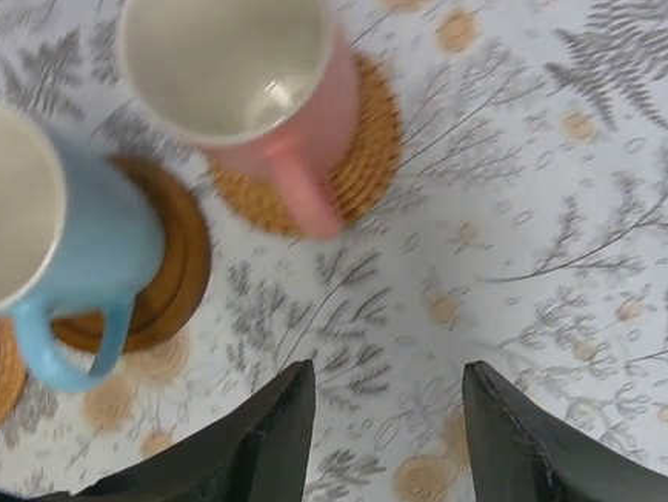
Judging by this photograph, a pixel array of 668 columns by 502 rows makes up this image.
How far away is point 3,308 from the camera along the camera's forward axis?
9.13 inches

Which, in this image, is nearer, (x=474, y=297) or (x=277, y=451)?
(x=277, y=451)

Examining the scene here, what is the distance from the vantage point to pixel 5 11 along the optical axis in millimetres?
384

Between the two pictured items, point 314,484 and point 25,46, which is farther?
point 25,46

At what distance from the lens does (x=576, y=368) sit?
0.937ft

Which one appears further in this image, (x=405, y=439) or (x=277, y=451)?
(x=405, y=439)

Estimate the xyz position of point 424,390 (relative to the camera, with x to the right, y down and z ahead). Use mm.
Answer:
(46, 71, 300)

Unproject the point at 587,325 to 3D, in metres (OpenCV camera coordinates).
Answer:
(0.126, 0.037, 0.288)

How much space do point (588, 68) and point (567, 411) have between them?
175 mm

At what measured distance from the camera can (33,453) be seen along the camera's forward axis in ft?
1.122

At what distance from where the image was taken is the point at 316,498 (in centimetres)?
30.5

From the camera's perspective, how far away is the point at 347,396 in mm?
308

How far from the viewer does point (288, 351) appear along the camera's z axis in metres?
0.318

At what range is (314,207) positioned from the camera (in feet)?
0.745

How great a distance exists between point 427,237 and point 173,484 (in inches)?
9.79

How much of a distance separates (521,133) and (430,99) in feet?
0.167

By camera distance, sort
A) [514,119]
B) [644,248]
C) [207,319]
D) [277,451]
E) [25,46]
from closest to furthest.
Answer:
[277,451], [644,248], [514,119], [207,319], [25,46]

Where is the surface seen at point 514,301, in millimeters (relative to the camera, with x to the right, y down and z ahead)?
(91, 25, 297)

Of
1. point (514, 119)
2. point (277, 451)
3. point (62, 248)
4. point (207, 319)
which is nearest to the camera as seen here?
point (277, 451)

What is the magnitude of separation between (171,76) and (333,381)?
162 millimetres

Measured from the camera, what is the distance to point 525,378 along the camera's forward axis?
0.953 ft

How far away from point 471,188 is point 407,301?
67 mm

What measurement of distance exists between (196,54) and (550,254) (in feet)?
0.620
